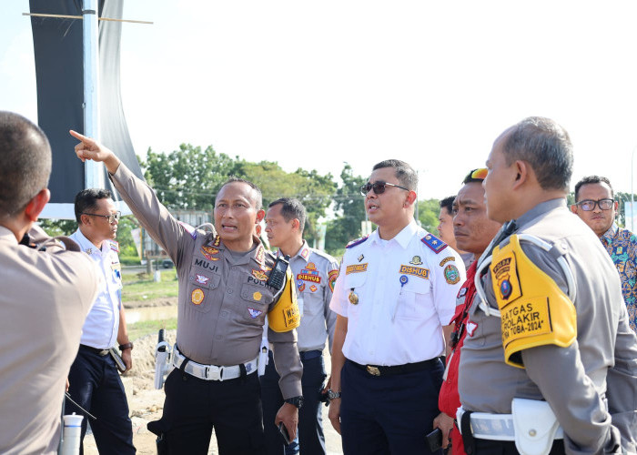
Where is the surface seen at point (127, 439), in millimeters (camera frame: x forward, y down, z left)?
(4188, 1686, 1519)

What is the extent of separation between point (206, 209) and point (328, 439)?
4511 centimetres

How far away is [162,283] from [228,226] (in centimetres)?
3355

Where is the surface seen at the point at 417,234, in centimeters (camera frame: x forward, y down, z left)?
(369, 5, -69)

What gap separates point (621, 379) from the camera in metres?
2.10

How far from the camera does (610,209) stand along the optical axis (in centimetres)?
493

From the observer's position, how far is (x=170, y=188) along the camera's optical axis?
158ft

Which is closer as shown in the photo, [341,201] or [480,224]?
[480,224]

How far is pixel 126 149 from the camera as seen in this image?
640cm

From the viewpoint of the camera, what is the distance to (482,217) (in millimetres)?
3178

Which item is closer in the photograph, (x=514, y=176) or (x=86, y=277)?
(x=86, y=277)

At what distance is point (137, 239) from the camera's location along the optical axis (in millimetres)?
38250

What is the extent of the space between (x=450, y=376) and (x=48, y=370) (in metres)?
1.80

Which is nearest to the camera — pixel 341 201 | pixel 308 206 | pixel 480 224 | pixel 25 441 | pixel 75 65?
pixel 25 441

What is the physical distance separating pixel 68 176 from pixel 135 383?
3322 mm

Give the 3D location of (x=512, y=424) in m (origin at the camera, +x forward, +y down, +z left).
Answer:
(1.88, 0.70, -0.69)

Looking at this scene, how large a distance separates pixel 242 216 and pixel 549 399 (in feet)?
7.80

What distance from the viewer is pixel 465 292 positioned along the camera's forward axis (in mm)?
2646

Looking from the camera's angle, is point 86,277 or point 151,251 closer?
point 86,277

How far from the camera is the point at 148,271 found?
1718 inches

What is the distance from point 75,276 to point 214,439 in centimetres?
430

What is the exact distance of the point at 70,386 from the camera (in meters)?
4.01

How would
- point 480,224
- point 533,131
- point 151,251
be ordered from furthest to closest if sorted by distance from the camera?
point 151,251 > point 480,224 > point 533,131
